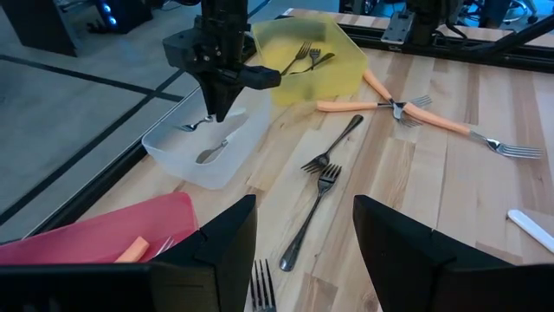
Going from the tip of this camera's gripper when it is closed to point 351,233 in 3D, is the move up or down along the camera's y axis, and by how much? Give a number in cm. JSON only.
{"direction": "down", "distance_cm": 7.4}

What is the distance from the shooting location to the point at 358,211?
0.100m

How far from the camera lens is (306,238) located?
34.8 centimetres

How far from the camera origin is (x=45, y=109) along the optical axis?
2.107 metres

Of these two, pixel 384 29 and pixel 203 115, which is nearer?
pixel 203 115

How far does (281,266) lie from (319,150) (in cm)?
19.6

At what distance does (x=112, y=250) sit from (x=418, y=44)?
69.7cm

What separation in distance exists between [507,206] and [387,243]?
385mm

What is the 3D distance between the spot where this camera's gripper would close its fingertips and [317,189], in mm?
293

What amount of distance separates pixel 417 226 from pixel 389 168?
36.0 cm

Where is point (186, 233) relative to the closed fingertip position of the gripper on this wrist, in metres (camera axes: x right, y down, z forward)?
(-0.130, 0.077, 0.251)

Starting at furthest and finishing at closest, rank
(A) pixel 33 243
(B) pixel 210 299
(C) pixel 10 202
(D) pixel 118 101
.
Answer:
1. (D) pixel 118 101
2. (C) pixel 10 202
3. (A) pixel 33 243
4. (B) pixel 210 299

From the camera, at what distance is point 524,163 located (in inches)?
15.86

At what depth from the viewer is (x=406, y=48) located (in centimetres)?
63.2

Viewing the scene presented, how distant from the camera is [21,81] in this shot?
7.961 ft

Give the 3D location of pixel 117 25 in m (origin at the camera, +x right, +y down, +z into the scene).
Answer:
(-1.649, -1.349, 2.816)

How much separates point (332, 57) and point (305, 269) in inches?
18.97

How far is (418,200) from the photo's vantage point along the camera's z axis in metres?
0.374

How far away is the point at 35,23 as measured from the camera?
2620 mm

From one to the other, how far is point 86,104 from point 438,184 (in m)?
2.452

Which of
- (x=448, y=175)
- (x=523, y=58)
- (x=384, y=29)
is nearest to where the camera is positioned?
(x=448, y=175)

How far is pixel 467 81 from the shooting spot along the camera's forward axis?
1.791 feet

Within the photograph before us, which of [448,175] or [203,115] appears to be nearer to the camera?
[448,175]

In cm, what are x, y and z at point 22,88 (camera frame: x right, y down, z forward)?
(-216.8, -58.9, 234.3)

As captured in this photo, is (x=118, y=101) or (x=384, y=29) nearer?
(x=384, y=29)

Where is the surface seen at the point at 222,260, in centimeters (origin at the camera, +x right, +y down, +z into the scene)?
(-1.3, 2.3, 6.3)

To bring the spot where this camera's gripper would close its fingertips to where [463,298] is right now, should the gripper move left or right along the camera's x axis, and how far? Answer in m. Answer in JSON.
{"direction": "right", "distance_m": 0.024}
